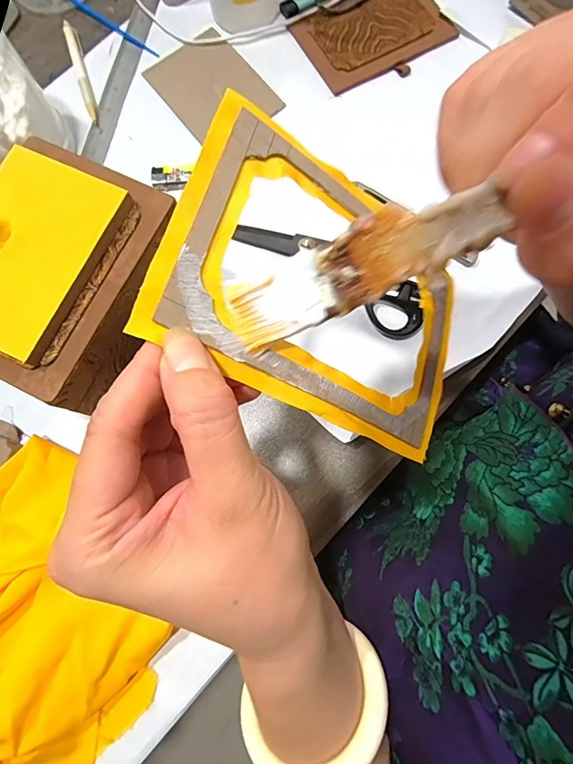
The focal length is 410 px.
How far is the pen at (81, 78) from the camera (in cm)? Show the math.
Edge pixels: (66, 20), (97, 125)
Real span across the line of sight ≈ 11.9 cm
Span in the image = √((97 − 66)² + (125 − 20)²) = 109 px
Depth = focal length × real span / span in the image = 410 × 11.9 / 109 = 44.8 cm
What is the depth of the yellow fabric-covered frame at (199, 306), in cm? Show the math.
Edge pixels: (172, 212), (449, 335)
Real span across the line of sight ≈ 13.2 cm
Span in the image = √((449 − 172)² + (335 − 212)²) = 303 px
Depth = focal length × real span / span in the image = 410 × 13.2 / 303 = 17.9 cm
